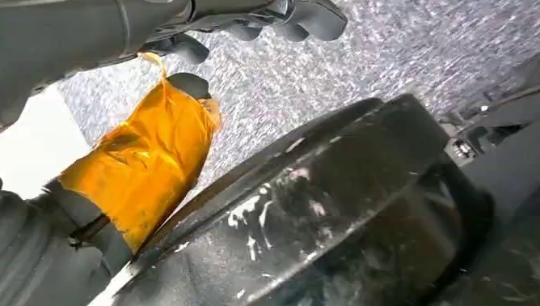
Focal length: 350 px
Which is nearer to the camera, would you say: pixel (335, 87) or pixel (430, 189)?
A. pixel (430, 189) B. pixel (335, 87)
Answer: A
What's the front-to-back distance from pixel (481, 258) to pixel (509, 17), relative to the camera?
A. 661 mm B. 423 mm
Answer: B
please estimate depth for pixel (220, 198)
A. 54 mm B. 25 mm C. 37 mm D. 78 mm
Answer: D
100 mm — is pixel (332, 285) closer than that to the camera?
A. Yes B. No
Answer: A
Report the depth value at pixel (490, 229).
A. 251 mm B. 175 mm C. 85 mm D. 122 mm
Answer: C
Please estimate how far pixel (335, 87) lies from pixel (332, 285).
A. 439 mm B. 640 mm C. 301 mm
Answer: B
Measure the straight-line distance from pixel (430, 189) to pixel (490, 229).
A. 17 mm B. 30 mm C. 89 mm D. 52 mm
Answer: A
